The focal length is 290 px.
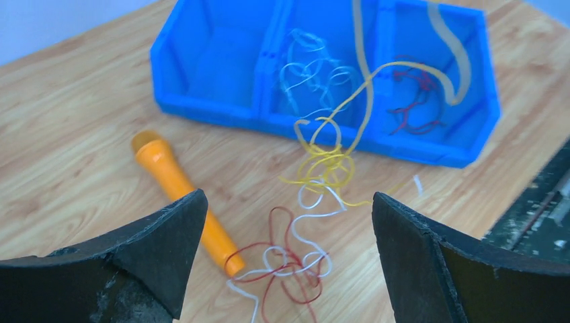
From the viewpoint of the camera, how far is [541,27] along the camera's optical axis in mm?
614

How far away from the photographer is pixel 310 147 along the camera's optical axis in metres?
0.453

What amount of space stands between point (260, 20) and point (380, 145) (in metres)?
0.313

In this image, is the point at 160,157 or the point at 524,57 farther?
the point at 524,57

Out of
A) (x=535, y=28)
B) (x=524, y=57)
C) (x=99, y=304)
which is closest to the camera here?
(x=99, y=304)

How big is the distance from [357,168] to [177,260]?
362mm

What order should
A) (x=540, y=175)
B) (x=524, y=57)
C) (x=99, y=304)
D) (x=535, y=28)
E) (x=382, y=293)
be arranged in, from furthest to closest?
(x=535, y=28), (x=524, y=57), (x=540, y=175), (x=382, y=293), (x=99, y=304)

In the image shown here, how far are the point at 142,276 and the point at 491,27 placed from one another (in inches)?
30.30

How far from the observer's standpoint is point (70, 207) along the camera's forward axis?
1.283ft

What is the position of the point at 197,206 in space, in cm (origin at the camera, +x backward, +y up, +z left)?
(-13.6, -2.0, 4.4)

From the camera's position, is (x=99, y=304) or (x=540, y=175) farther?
(x=540, y=175)

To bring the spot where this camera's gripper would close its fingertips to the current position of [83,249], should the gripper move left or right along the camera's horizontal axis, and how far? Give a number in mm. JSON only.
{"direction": "left", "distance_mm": 53}

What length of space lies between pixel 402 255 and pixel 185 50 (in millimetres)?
446

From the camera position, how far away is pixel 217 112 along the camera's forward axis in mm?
409

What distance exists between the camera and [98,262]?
0.066m

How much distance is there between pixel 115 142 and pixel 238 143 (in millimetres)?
186

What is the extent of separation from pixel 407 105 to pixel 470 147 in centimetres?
13.4

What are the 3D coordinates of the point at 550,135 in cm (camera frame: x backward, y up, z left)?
(-49.2, 4.9, -44.7)

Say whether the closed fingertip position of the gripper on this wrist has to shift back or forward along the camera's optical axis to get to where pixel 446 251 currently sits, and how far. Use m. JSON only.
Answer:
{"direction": "back", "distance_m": 0.069}

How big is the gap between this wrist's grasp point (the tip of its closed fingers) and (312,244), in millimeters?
259

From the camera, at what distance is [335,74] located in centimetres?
51.2

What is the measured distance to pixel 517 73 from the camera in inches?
21.70

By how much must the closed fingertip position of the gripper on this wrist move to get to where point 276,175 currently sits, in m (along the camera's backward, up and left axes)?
(-0.281, 0.001, 0.019)

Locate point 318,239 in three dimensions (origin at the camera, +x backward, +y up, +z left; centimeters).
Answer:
(-39.3, -10.1, -3.8)

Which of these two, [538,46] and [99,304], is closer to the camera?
[99,304]

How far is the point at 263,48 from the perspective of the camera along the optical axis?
1.274ft

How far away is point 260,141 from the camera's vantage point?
0.453 meters
